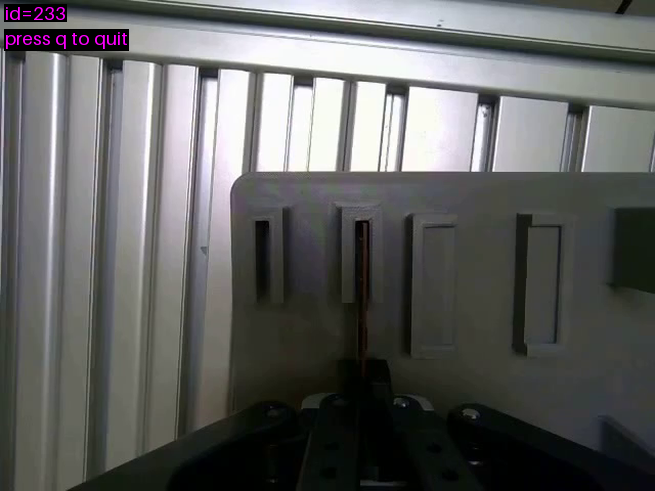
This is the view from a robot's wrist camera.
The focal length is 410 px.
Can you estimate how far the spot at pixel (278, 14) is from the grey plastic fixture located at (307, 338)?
About 13.3 cm.

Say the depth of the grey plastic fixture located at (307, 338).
About 16.7 cm.

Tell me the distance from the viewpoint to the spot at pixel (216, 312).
About 17.4 cm.

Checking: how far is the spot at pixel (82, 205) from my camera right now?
About 16.9 cm.

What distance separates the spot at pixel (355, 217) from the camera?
About 15.2 cm.

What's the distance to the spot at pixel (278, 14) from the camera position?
About 16.4 cm.

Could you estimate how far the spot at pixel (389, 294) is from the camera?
About 16.5 cm.

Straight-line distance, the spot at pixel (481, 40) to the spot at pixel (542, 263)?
About 9.7 cm.

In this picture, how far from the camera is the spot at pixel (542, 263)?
About 16.3 cm.

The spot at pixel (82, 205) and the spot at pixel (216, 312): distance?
About 7.2 cm.

